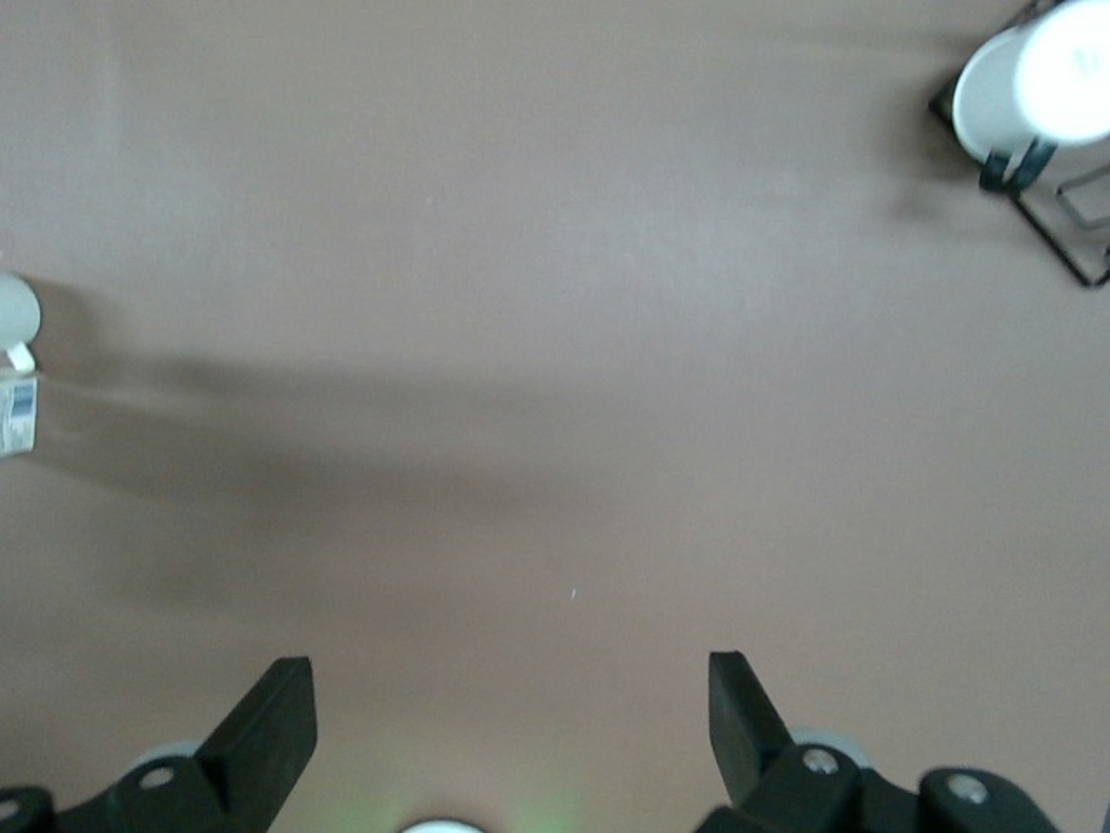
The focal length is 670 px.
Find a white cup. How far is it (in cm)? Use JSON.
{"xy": [21, 313], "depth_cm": 61.6}
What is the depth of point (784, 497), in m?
0.64
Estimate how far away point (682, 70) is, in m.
0.58
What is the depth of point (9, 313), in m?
0.60
